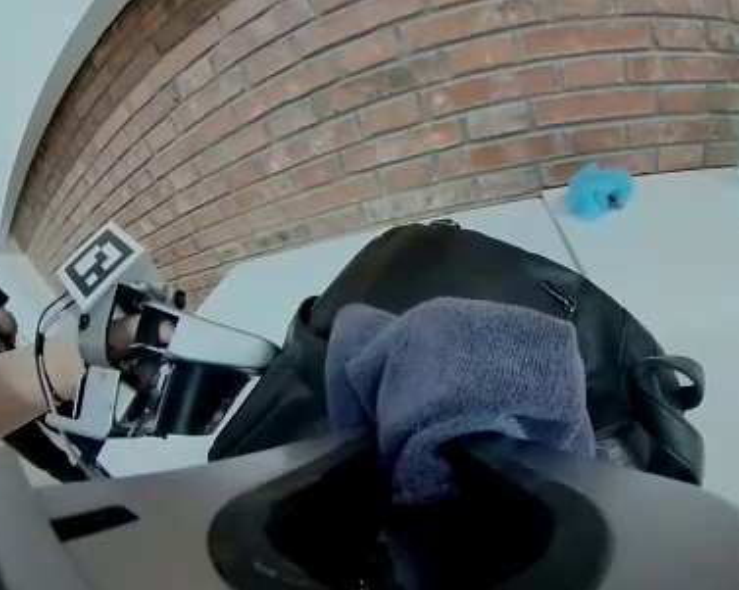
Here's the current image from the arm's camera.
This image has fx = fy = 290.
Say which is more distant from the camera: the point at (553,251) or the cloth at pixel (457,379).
the point at (553,251)
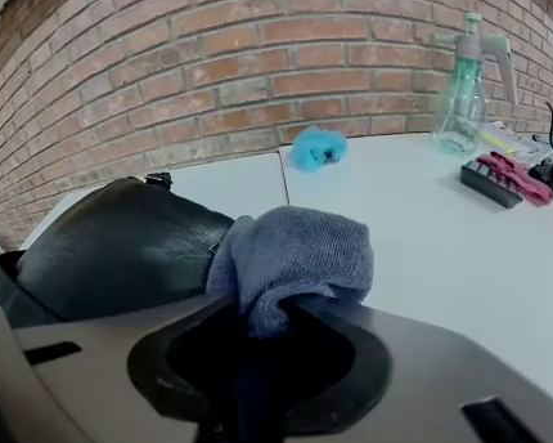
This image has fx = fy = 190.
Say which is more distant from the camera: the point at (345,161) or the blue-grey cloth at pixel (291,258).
the point at (345,161)
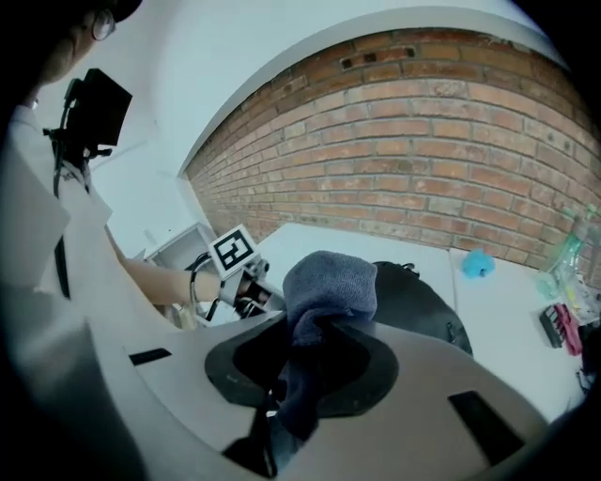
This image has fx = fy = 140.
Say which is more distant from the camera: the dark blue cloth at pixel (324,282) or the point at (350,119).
the point at (350,119)
